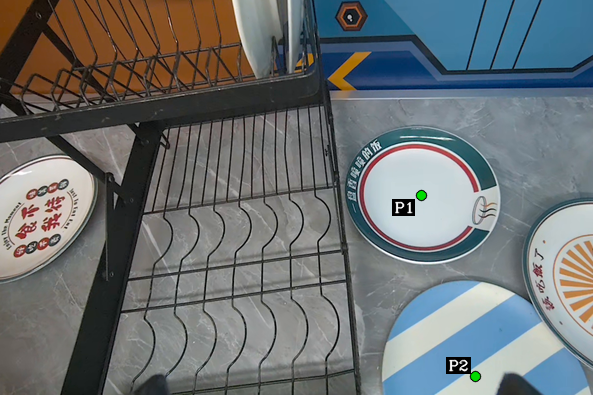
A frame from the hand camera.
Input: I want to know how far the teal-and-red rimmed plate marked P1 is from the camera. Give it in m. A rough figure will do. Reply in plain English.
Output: The depth is 0.45 metres.
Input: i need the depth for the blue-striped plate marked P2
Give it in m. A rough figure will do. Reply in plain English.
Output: Estimated at 0.35 metres.
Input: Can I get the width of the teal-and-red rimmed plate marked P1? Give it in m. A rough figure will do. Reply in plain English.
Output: 0.20 metres
